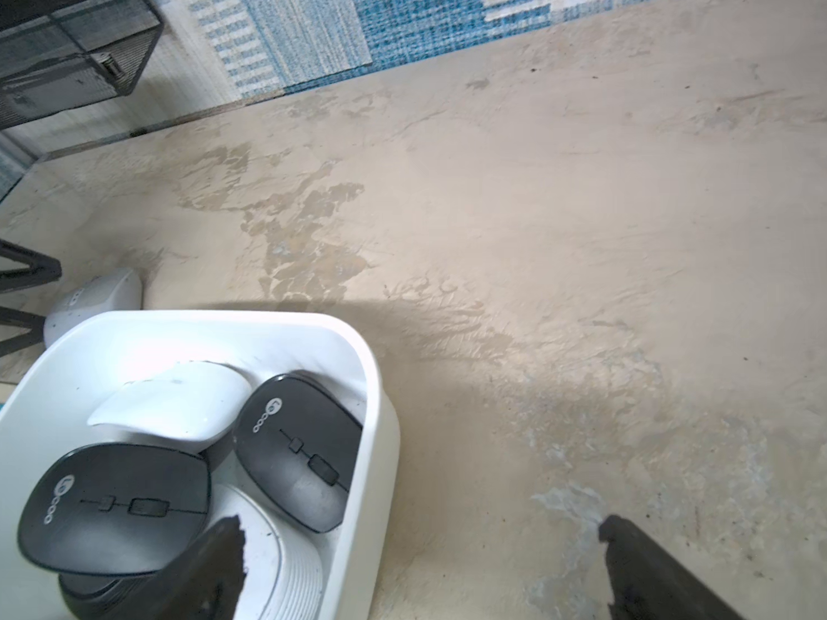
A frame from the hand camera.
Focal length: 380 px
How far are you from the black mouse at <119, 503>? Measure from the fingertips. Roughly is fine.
177 millimetres away.

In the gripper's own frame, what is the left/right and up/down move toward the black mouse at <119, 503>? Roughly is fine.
It's 150 millimetres left and 66 millimetres down in the gripper's frame.

